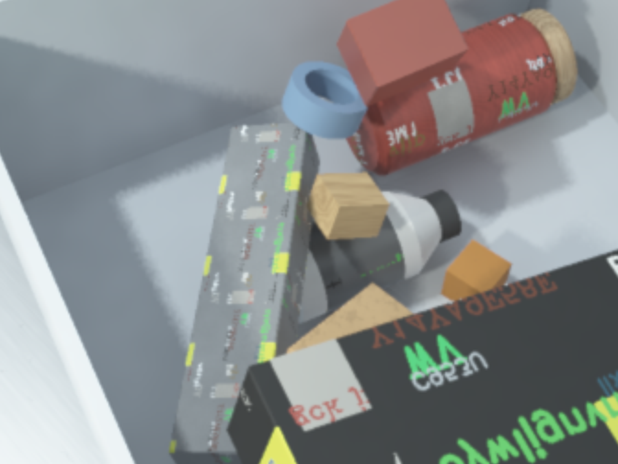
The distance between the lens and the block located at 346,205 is 24 inches.
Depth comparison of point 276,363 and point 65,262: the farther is point 65,262.
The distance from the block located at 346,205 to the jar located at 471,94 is 6 inches.
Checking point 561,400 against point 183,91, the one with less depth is point 561,400.
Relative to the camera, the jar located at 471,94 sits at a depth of 28 inches.
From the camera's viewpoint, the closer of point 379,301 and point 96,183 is point 379,301.
